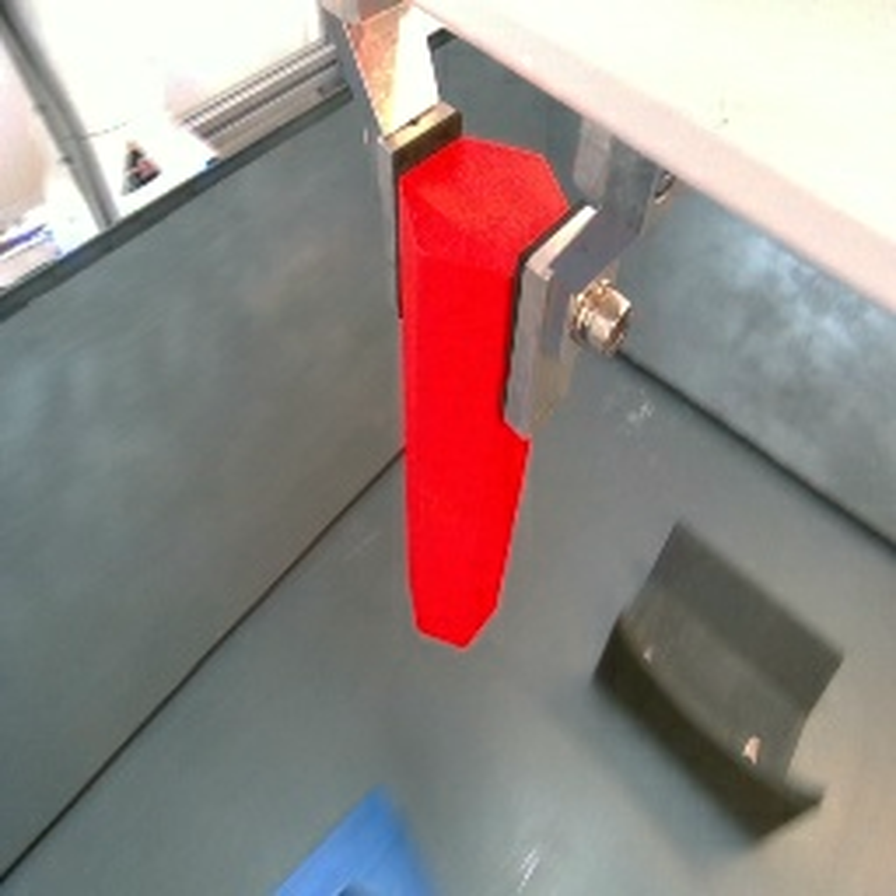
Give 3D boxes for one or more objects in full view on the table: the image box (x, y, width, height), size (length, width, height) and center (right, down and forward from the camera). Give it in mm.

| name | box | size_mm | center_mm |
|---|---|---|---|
| black plastic bracket | [598, 525, 246, 308] | [119, 109, 65] | [178, 105, 360] |

